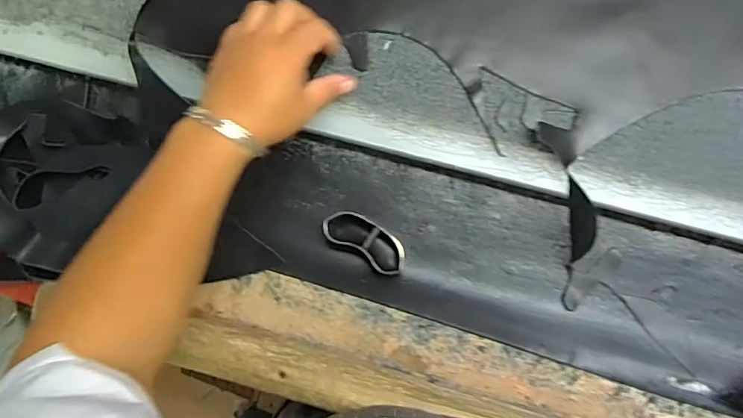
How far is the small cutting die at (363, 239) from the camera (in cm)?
46.6
